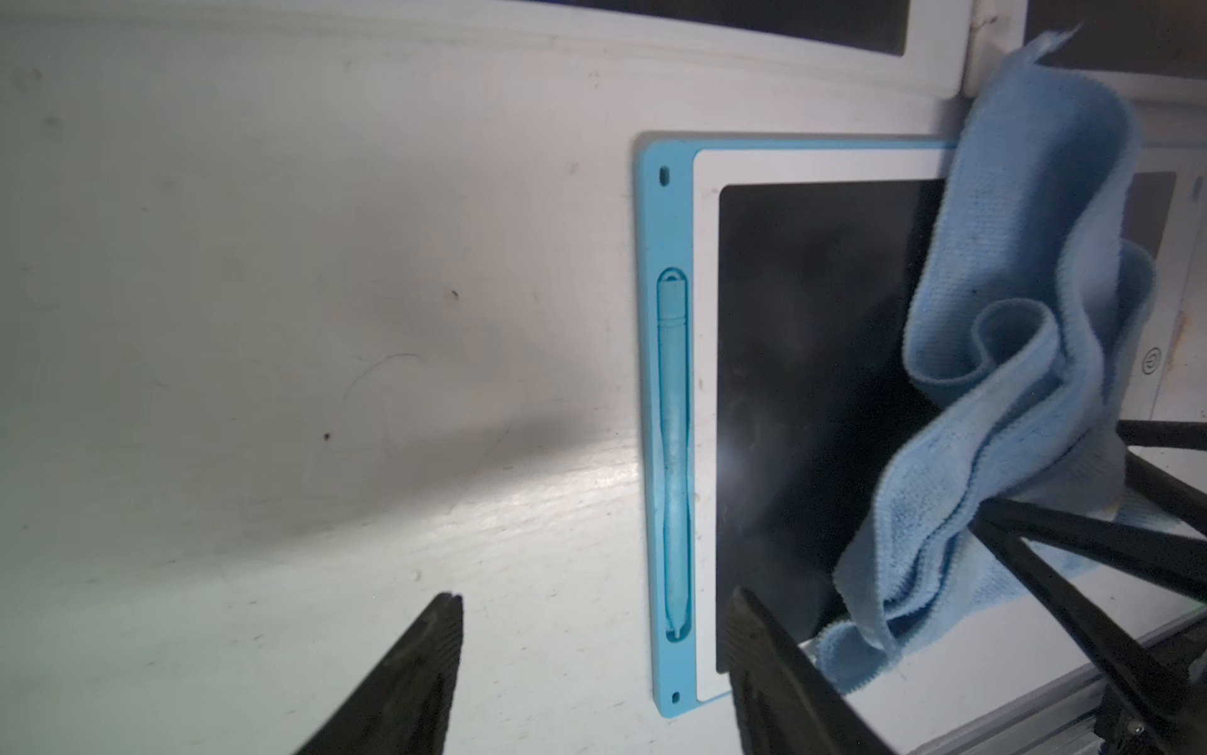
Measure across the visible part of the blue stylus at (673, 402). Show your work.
Real size ≈ 12.8 cm
Endpoints: (672, 268), (677, 642)
Size in the image = √((677 - 672)² + (642 - 268)²) = 374 px
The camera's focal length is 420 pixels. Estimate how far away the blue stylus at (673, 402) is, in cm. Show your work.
Depth = focal length · real size / size in the image = 420 · 12.8 / 374 = 14.4 cm
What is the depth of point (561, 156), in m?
0.112
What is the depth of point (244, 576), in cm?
11.2
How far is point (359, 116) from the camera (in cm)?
9.8
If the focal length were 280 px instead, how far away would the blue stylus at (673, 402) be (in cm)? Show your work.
Depth = focal length · real size / size in the image = 280 · 12.8 / 374 = 9.6 cm
